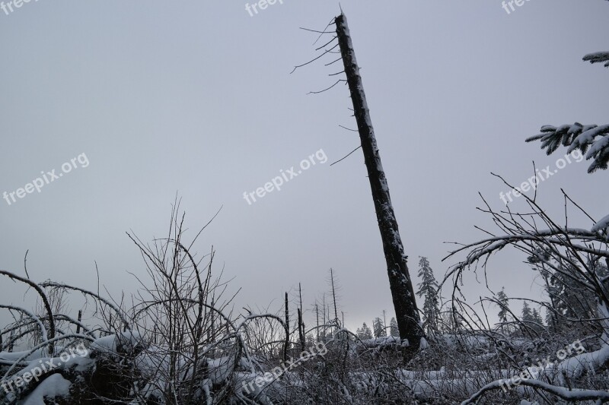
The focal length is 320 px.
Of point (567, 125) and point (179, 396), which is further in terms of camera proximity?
point (567, 125)

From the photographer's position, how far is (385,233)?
5812mm

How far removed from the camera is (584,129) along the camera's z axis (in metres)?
3.76

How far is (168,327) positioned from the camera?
291 centimetres

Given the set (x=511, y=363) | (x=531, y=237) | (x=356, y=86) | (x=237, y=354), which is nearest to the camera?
(x=531, y=237)

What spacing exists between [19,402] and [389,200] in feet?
18.2

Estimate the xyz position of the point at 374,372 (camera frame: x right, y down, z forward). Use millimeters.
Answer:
(722, 1748, 3287)

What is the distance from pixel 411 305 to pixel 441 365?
5.07ft

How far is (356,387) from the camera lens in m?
3.44

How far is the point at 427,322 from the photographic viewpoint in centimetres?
389

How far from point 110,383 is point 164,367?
687mm

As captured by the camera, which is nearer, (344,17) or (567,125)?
(567,125)

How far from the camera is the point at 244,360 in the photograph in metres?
3.74

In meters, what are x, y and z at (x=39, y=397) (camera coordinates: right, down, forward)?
(-2.28, 1.68, 2.75)

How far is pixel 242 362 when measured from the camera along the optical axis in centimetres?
372

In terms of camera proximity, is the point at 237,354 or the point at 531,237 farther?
the point at 237,354

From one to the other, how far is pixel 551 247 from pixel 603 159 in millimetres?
3131

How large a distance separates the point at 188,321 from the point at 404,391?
2.16 metres

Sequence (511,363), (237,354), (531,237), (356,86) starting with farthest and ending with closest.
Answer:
(356,86)
(237,354)
(511,363)
(531,237)

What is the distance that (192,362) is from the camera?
9.29 feet

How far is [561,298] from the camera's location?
181 centimetres

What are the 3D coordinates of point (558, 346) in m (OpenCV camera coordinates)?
(2.43, 1.39, 3.07)

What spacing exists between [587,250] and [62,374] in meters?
4.20
